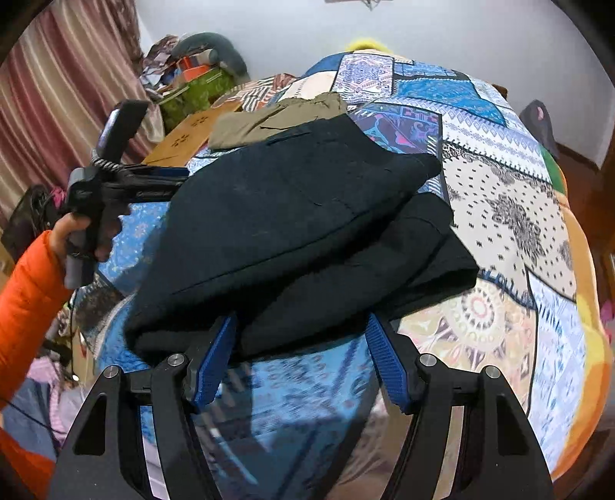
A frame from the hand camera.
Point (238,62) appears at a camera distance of 1.257 m.
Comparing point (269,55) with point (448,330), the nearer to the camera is point (448,330).
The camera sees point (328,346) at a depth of 0.118 m.
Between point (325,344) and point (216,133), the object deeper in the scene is point (216,133).
